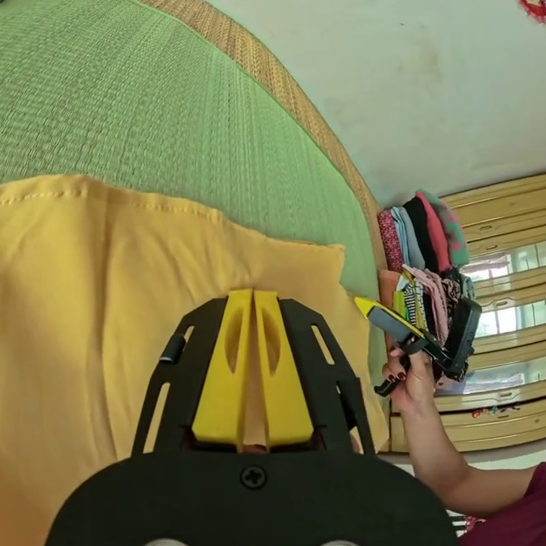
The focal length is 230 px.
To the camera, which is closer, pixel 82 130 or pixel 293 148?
pixel 82 130

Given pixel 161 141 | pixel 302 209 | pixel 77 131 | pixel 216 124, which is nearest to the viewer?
pixel 77 131

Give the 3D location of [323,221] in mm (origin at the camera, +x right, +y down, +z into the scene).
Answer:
(141, -144, 643)

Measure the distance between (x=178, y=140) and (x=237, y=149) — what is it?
0.431ft

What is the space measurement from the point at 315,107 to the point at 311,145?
1.687 feet

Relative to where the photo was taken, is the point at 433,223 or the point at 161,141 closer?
the point at 161,141

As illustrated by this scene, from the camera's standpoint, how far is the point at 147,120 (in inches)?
9.34

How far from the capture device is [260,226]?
382 millimetres

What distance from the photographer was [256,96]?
513 mm

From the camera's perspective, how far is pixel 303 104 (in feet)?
2.80

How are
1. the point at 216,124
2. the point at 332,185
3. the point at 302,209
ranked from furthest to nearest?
the point at 332,185, the point at 302,209, the point at 216,124

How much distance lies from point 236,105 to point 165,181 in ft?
1.01

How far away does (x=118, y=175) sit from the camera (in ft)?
0.64

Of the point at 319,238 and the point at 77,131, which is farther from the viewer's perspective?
the point at 319,238

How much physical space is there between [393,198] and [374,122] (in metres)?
1.01

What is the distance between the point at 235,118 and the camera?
0.41 m

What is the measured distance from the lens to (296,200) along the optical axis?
20.81 inches

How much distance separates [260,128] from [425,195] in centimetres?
160.0

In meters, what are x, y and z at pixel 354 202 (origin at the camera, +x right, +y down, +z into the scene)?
(0.409, -0.354, 1.114)

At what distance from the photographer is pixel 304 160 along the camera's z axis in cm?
65.1

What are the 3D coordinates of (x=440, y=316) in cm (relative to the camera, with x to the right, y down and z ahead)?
(78.4, 17.9, 92.1)

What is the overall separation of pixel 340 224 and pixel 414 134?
3.652ft

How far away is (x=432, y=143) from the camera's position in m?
1.30
